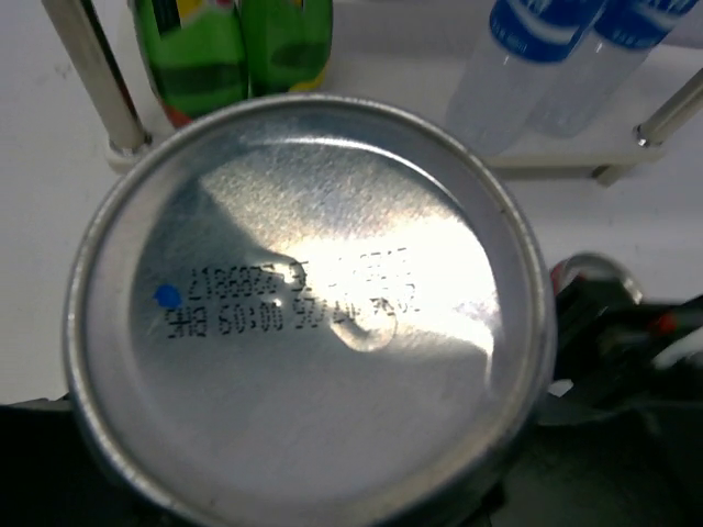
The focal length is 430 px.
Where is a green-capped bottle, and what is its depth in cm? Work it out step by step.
Position in the image: (191, 43)
Edge pixels: (145, 65), (244, 47)
Size in pixels = √((244 - 145)² + (65 - 47)²) = 101 px
Actual size ≈ 6.4 cm
Depth = focal length · actual size / size in pixels = 430 · 6.4 / 101 = 27.2 cm
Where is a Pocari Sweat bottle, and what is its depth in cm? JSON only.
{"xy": [531, 35], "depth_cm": 26.8}
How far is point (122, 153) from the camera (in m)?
0.314
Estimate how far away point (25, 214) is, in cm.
35.2
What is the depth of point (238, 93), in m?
0.306
